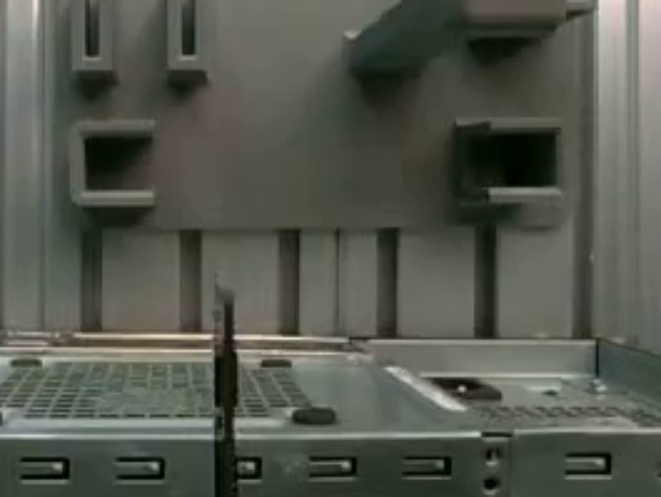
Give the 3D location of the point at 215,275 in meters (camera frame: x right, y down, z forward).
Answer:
(-0.046, 0.011, 0.394)

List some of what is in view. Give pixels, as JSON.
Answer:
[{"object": "ram", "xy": [228, 433]}]

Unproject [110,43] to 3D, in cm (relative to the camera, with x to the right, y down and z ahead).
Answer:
(-8.1, -7.6, 35.7)

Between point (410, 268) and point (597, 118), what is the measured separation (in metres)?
0.097

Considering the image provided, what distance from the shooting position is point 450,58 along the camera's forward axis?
402 millimetres

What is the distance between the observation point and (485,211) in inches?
15.99

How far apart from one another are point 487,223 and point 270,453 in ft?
0.663

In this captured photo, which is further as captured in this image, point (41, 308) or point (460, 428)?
point (41, 308)

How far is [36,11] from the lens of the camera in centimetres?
37.7

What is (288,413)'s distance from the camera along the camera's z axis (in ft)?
0.838

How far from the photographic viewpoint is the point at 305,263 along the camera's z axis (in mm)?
400

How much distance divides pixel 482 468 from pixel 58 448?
0.098 metres

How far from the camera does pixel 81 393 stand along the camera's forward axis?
272 millimetres

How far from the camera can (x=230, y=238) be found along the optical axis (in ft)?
1.293

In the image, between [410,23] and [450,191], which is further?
[450,191]

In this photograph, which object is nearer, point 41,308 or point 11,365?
point 11,365

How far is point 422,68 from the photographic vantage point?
40.0 centimetres

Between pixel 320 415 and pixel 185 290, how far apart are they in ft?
0.510
